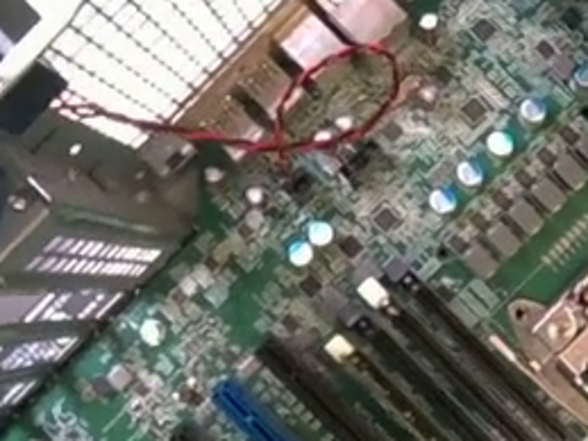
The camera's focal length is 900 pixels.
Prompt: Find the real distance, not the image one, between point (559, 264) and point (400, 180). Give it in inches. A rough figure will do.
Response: About 2 in

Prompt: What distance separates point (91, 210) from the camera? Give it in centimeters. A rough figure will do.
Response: About 23 cm

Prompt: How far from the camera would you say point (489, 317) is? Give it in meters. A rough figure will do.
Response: About 0.29 m

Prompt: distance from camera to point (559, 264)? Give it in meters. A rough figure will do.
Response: About 0.29 m

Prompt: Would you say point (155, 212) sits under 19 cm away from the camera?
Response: No

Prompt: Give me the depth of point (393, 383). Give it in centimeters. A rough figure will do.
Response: About 29 cm

